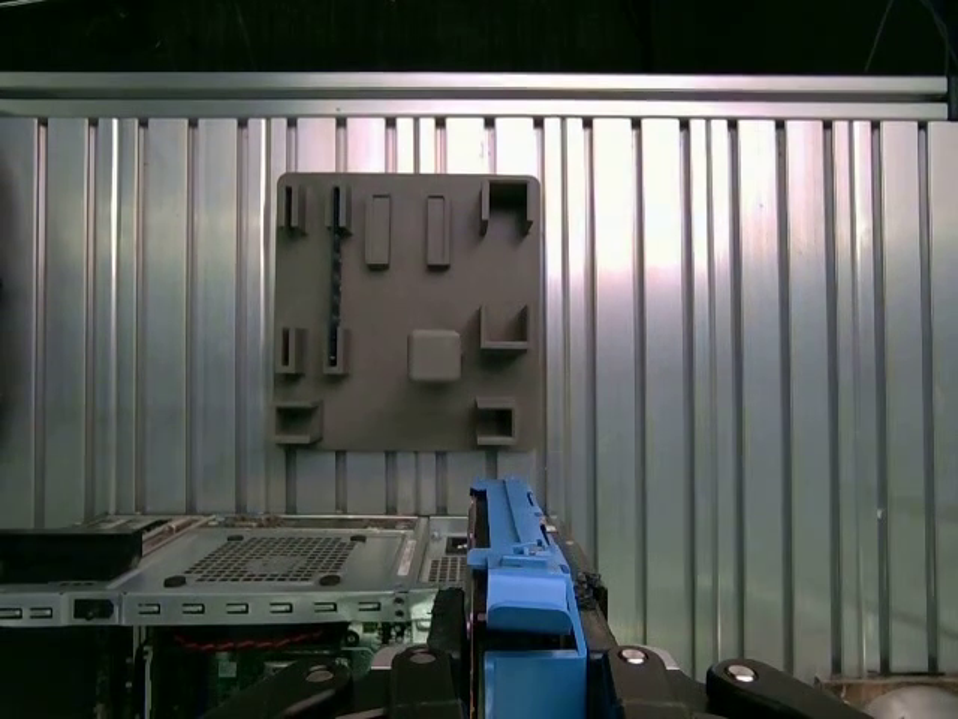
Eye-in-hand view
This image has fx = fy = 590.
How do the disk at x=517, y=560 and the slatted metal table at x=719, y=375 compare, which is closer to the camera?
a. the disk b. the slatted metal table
a
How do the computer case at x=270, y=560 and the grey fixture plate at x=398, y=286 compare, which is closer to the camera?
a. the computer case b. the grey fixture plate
a
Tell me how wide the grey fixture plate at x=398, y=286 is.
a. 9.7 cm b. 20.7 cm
b
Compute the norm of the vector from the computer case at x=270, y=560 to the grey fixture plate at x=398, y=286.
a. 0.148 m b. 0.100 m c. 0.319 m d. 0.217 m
d
